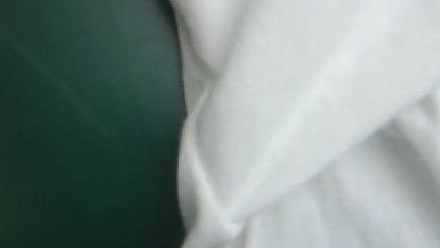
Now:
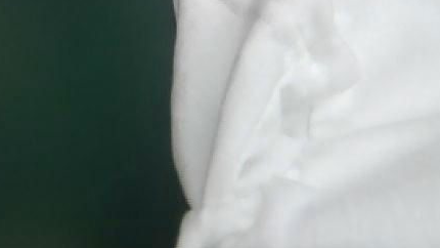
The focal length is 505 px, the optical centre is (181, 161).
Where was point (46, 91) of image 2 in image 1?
out of view
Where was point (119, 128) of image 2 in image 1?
out of view
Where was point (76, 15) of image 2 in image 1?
out of view
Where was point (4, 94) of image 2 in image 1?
out of view
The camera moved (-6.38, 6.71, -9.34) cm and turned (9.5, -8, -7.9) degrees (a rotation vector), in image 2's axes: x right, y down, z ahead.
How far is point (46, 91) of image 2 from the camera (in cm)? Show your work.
In image 1: out of view, so can't triangulate
Depth: about 23.4 cm
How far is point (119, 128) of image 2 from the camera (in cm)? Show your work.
In image 1: out of view, so can't triangulate
Depth: about 22.9 cm
